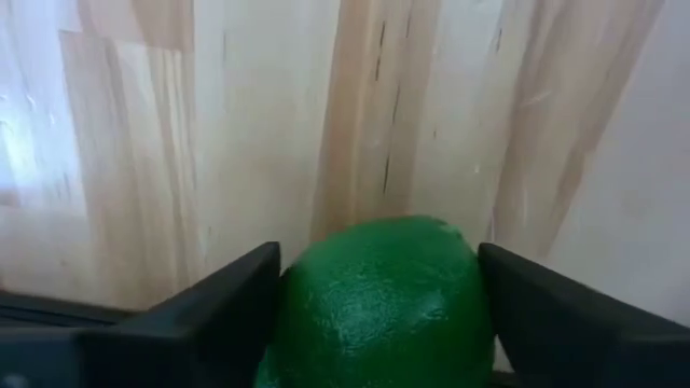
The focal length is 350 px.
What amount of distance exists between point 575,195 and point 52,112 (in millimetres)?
159

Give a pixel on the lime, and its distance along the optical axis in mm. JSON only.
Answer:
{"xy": [377, 296], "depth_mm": 81}

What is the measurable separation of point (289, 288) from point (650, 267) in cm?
12.6

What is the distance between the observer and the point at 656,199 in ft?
0.367

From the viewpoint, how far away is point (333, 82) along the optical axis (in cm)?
9.6

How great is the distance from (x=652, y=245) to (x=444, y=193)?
77 millimetres

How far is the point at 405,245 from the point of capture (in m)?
0.089

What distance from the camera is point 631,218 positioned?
4.49 inches

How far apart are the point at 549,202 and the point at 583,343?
0.190ft

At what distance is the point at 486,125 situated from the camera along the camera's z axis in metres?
0.102

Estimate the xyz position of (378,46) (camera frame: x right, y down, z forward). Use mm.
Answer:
(8, -40, 93)

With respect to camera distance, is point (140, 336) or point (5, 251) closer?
point (140, 336)

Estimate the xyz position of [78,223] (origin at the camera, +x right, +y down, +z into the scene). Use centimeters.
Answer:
(-8.8, 0.8, 11.2)

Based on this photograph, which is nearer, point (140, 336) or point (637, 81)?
point (140, 336)

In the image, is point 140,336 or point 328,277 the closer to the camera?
point 140,336

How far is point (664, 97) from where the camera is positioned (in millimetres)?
100

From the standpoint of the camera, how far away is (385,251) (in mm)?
87

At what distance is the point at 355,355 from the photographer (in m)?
0.079
